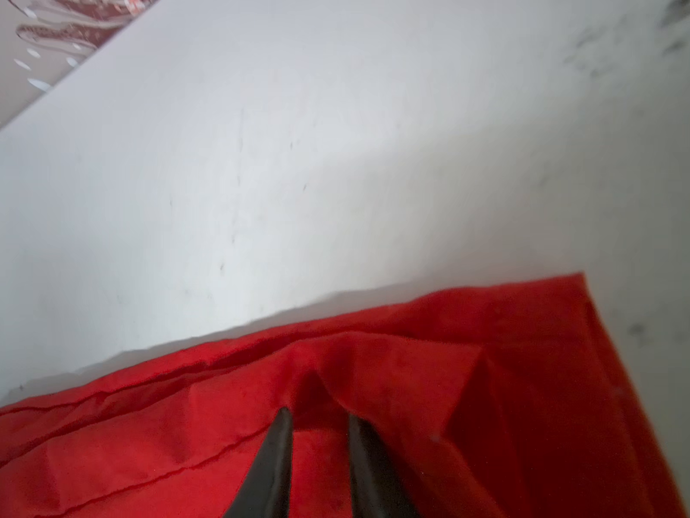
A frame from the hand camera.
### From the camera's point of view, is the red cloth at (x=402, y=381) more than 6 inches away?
no

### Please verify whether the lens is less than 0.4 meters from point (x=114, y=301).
yes

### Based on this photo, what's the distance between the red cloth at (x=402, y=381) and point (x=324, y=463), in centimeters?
It's about 4.0 centimeters.

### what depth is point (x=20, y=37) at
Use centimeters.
Its depth is about 25.2 centimeters.

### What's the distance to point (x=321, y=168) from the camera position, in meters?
Estimated at 0.114 meters.

